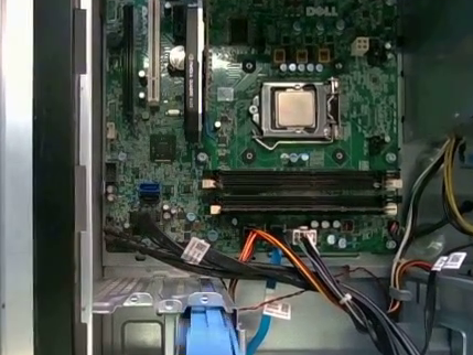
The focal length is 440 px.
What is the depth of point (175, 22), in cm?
35.2
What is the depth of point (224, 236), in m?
0.359
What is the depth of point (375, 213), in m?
0.356
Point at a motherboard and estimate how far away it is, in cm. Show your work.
Location: (253, 78)
Opposite edges: (106, 106), (398, 106)
Span in the image = 398 - 106 = 292 px
Real span ~ 24.3 cm
Distance = focal length * real span / span in the image = 440 * 24.3 / 292 = 36.6 cm
